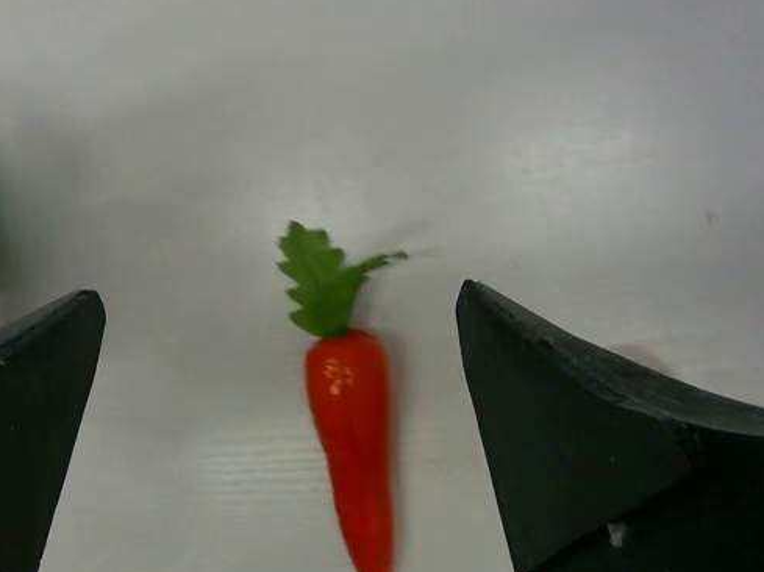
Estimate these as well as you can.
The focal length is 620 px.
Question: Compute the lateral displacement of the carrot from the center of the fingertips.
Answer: Right 2.9 centimetres.

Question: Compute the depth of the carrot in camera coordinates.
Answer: 30.2 centimetres.

